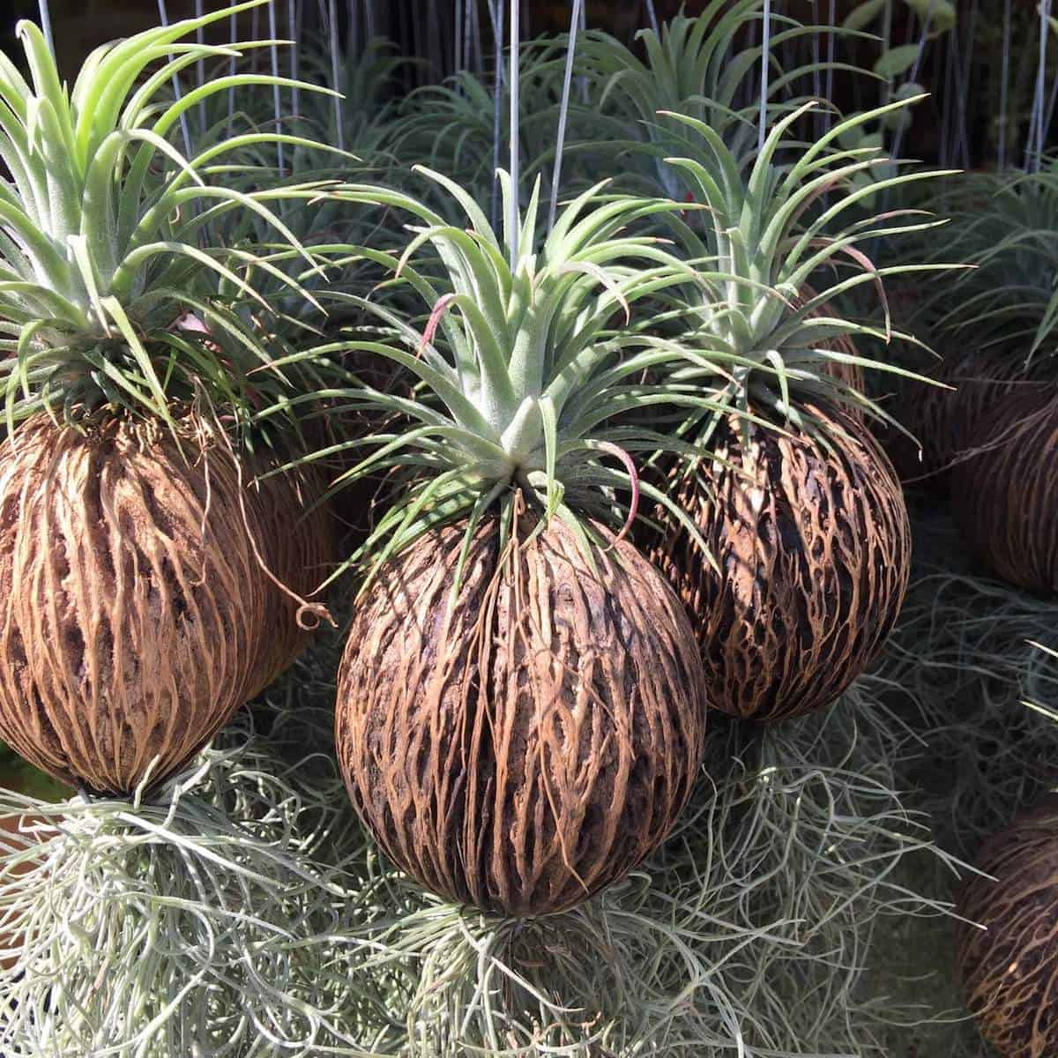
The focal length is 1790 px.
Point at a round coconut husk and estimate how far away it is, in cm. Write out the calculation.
Location: (519, 715)
Edges: (507, 912), (525, 528)
Size in pixels = sqrt((525 - 507)**2 + (912 - 528)**2) = 384 px
Physical size ~ 8.6 cm
Distance = focal length * physical size / size in pixels = 1790 * 8.6 / 384 = 40.1 cm
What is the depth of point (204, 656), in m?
0.40
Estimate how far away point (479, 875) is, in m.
0.40
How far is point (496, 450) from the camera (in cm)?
40.8
